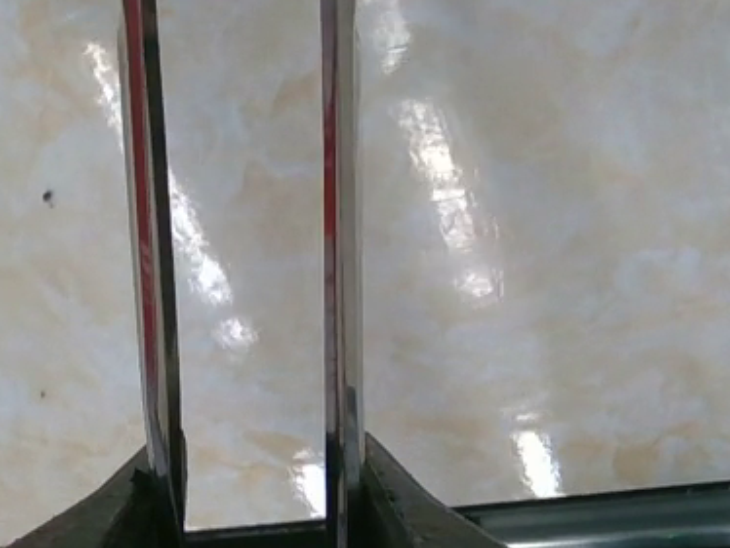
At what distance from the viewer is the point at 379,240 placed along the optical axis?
0.859 ft

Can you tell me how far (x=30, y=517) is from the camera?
1.228 feet

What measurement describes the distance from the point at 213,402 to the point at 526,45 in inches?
7.09

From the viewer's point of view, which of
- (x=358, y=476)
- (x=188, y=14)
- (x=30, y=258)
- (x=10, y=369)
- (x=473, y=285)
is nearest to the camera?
(x=358, y=476)

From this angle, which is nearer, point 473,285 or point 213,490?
point 473,285

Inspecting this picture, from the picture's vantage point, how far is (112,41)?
0.808ft

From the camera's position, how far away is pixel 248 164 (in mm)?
258

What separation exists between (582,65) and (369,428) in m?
0.15

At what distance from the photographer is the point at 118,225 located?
0.914 feet

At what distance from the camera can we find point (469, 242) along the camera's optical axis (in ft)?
0.84

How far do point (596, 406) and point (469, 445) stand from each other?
4.9cm

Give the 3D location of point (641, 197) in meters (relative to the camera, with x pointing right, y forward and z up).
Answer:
(0.081, 0.239, 0.022)

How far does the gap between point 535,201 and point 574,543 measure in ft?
0.47

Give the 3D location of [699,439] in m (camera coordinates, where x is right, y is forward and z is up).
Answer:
(0.115, 0.273, -0.058)

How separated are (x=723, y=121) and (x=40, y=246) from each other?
0.24 meters

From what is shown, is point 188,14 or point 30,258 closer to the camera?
point 188,14

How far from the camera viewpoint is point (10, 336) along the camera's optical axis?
1.036 ft

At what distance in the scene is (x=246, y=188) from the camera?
0.858ft

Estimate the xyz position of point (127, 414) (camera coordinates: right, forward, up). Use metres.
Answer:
(-0.104, 0.324, -0.062)

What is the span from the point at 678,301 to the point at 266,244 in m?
0.14

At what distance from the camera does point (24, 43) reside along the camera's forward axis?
25.2 cm

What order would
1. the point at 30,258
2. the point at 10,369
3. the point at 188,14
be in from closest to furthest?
the point at 188,14, the point at 30,258, the point at 10,369

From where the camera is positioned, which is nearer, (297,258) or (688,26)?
(688,26)
